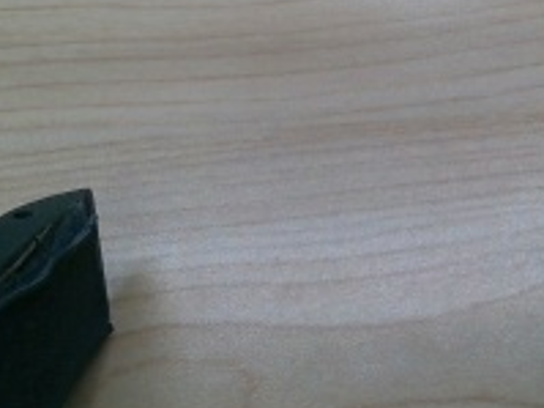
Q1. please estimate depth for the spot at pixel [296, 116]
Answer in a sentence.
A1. Relative to the camera, the spot at pixel [296, 116] sits at a depth of 11.4 cm.

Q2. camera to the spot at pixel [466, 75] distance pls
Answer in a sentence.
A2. The spot at pixel [466, 75] lies at roughly 11.4 cm from the camera.

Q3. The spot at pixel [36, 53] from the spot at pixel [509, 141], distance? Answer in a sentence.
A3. The spot at pixel [36, 53] and the spot at pixel [509, 141] sit about 9.6 cm from each other.

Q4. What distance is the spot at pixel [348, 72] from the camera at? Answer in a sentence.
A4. From where the picture was taken, the spot at pixel [348, 72] is about 11.7 cm away.

